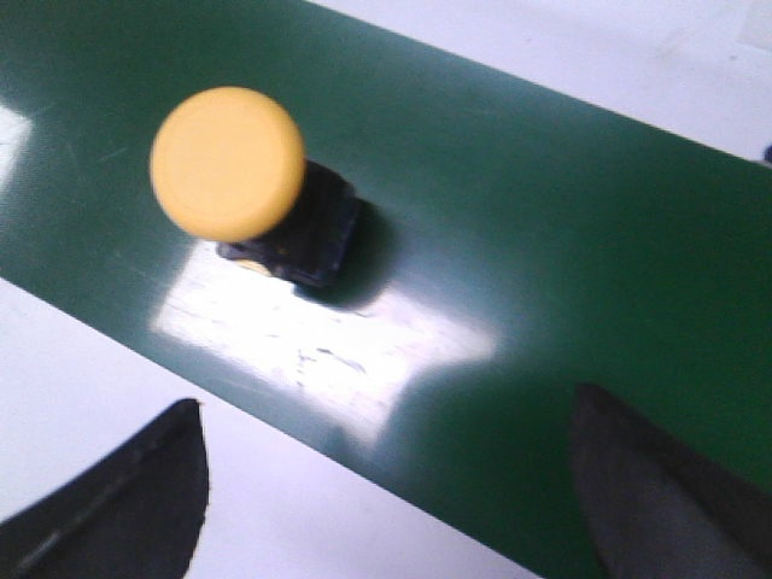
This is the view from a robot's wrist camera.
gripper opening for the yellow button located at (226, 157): 4 centimetres
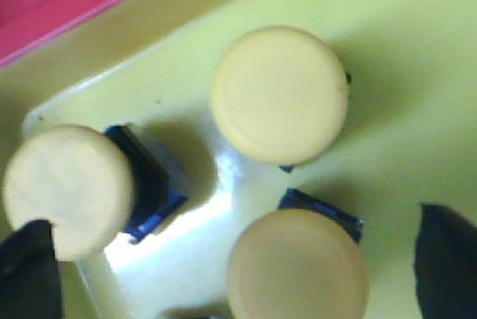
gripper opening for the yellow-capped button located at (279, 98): 4 centimetres
